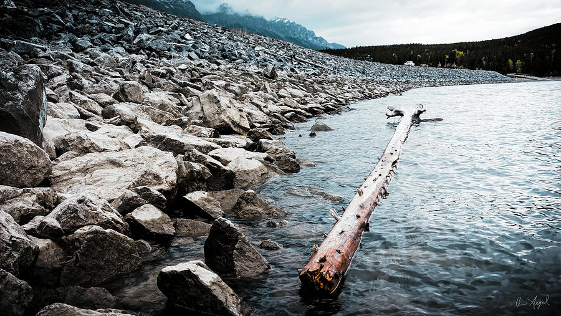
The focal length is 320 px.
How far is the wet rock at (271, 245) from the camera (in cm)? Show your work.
Opposite edges: (258, 245), (282, 247)
Physical size ≈ 34.4 cm
Size in pixels = √((282 − 258)² + (247 − 245)²) = 24 px
Depth = focal length × physical size ÷ size in pixels = 320 × 34.4 ÷ 24 = 458.7 cm
